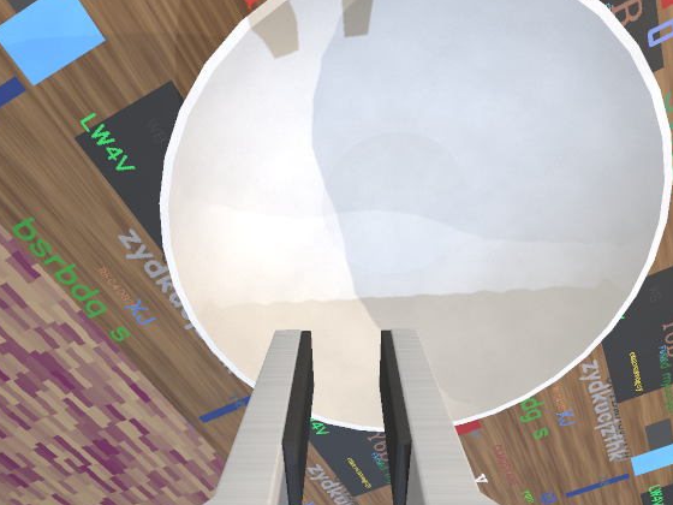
The spot at <442, 207> has a depth from the camera of 20.3 cm.
In this photo, of the spot at <228, 443> and the bowl at <418, 183>, the more distant one is the spot at <228, 443>.
Along the camera's viewing axis, the spot at <663, 131> is 12.8 cm out.
Of the spot at <165, 93> and the spot at <611, 459>, the one sitting further away is the spot at <611, 459>.
Between the spot at <230, 0> and the spot at <156, 358>, the one that lies farther from the camera is the spot at <156, 358>.
The estimated distance from the spot at <228, 443> to the bowl at <418, 183> is 22.9 cm.
